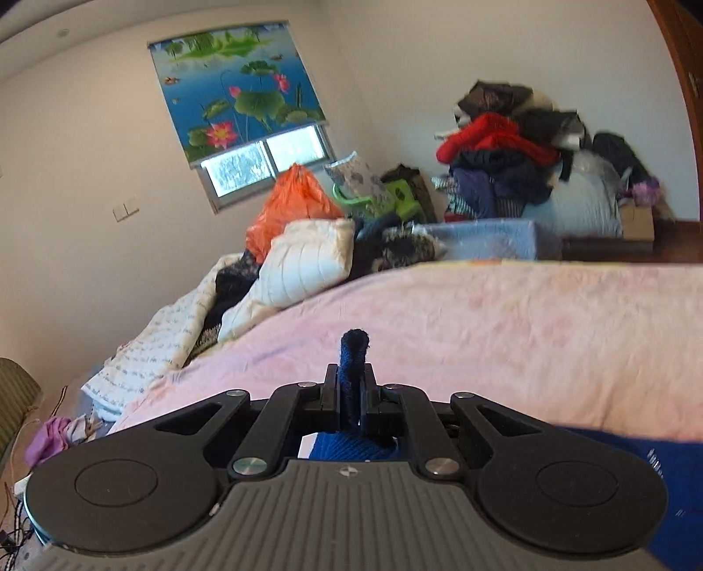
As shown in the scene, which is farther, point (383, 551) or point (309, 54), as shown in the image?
point (309, 54)

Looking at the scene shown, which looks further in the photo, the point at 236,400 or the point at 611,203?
the point at 611,203

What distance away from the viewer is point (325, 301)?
0.859 meters

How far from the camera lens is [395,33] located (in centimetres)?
206.7

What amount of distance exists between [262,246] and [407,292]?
0.630 metres

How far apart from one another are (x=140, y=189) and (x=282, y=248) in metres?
1.515

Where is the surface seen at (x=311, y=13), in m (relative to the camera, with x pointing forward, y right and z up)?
(2.318, -0.356, 2.746)

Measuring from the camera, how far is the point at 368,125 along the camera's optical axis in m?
2.810

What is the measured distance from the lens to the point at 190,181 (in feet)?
6.576

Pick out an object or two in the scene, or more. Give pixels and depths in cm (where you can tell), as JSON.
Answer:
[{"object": "orange plastic bag", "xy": [288, 207], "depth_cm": 123.6}, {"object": "pink bedspread", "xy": [505, 334], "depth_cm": 48.5}, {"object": "cream quilted jacket", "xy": [308, 264], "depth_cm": 92.4}, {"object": "lotus-printed roller blind", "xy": [237, 88], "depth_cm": 207.1}, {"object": "window", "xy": [264, 165]}]

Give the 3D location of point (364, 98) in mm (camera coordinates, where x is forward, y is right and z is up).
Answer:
(2691, 162, 1832)

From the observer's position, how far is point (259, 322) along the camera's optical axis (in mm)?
930

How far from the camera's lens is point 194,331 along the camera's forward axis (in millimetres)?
998

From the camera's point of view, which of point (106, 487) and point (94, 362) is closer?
point (106, 487)

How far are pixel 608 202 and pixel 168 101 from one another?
112.63 inches

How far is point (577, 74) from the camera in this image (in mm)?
1318

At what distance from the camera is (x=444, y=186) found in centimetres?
173.3

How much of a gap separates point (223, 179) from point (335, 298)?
1785 millimetres
